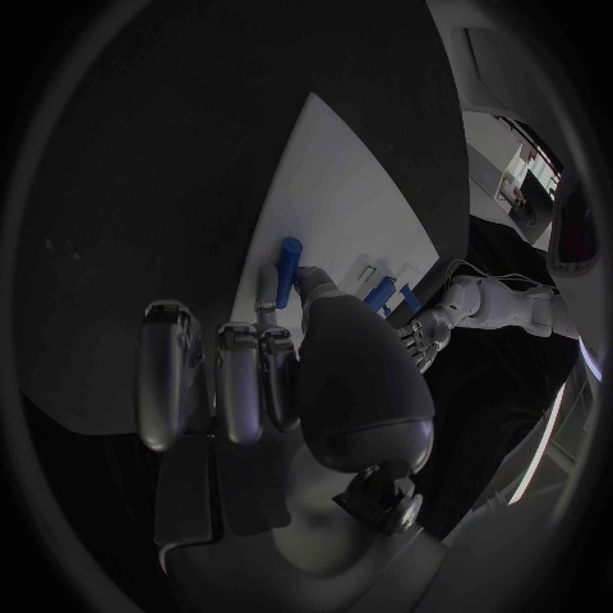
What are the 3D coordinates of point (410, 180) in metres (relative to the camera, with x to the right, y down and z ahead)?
(0.118, -0.109, 0.147)

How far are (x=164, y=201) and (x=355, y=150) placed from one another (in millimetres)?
135

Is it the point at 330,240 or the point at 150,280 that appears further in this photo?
the point at 330,240

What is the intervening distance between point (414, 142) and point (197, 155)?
0.593 feet

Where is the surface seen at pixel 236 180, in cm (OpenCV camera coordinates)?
(-4.0, -6.2, 9.2)

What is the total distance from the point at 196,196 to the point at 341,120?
0.332 feet

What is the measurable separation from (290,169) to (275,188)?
0.048 ft

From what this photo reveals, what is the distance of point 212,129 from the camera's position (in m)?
0.065

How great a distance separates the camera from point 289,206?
119mm

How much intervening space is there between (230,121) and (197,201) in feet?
0.142

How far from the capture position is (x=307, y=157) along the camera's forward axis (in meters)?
0.099

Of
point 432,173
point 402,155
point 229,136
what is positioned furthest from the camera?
point 432,173

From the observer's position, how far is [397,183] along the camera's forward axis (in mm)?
143

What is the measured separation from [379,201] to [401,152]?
0.148ft

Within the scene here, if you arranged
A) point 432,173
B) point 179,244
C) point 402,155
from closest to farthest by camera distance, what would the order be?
1. point 179,244
2. point 402,155
3. point 432,173

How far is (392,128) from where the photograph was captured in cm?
10.1

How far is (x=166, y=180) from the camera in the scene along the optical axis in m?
0.071

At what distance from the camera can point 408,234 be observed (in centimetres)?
20.5

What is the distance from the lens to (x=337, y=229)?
0.500 feet

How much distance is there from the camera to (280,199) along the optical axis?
11.3cm

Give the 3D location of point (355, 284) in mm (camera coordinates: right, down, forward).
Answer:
(69, -22, 215)

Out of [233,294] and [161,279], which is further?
[233,294]
